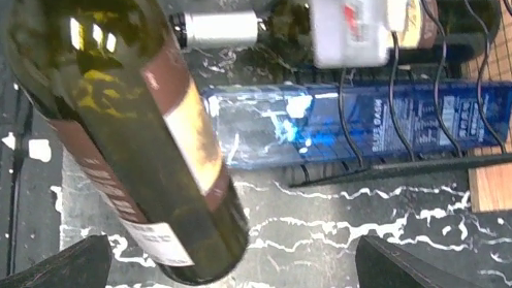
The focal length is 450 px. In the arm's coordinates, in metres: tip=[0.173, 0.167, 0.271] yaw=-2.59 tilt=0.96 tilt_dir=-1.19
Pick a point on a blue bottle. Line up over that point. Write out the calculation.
Blue bottle: pixel (275, 121)
Spot straight below the gripper: (187, 232)
Gap right in the picture ~ 0.076 m
Gap up in the picture ~ 0.081 m
Picture right, in the arm's axes = (cos(yaw), sin(yaw)) = (cos(-2.59), sin(-2.59)) = (-0.852, -0.524)
Picture up, in the arm's axes = (-sin(yaw), cos(yaw)) = (0.524, -0.852)
Move = gap right * picture right + gap up * picture up = 0.076 * (-0.852, -0.524) + 0.081 * (0.524, -0.852) = (-0.022, -0.109) m
Goal = tip + move = (0.173, 0.167) + (-0.022, -0.109) = (0.151, 0.058) m
Distance to move = sqrt((-0.022)**2 + (-0.109)**2) = 0.111 m
Lined up to begin with (within 0.02 m)? 0.111 >= 0.02, so no
